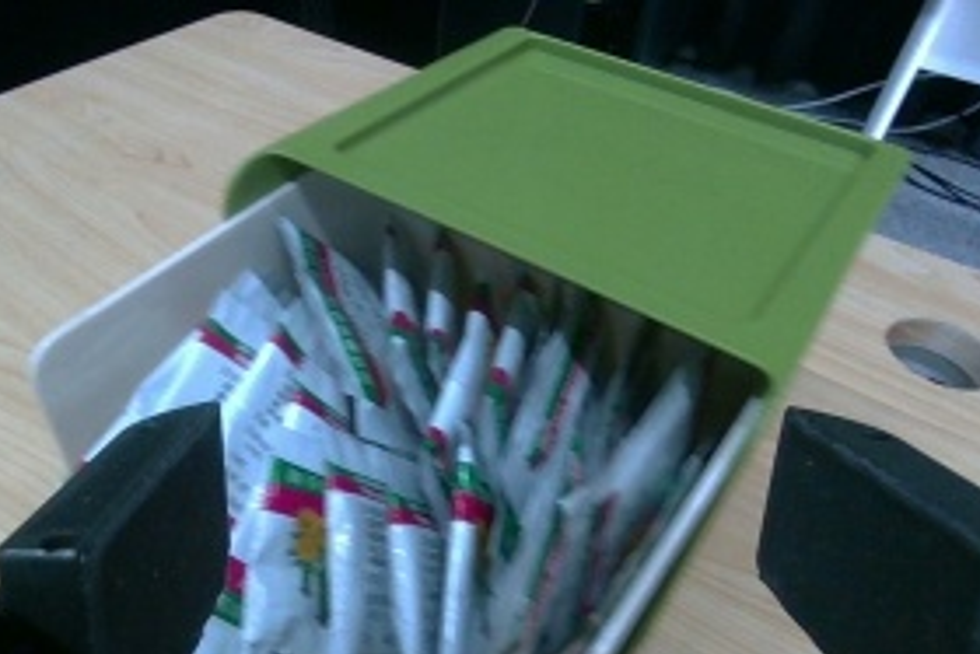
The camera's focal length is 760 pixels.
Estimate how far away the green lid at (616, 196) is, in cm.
20.3
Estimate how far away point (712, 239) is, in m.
0.187
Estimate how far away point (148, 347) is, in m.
0.195
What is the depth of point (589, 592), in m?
0.176
